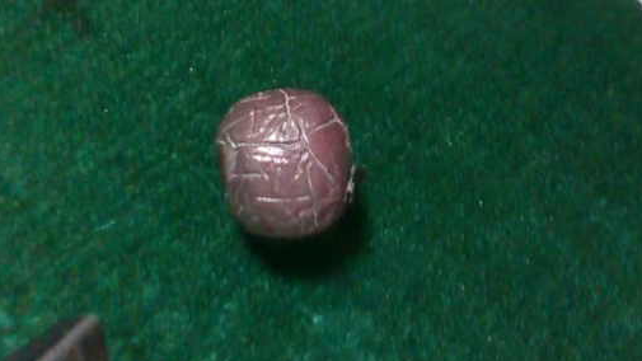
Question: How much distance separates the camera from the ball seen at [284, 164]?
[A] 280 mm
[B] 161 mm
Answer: A

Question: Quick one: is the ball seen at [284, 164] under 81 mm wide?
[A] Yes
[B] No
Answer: A

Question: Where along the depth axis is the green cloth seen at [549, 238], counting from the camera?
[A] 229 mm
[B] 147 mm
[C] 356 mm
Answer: C

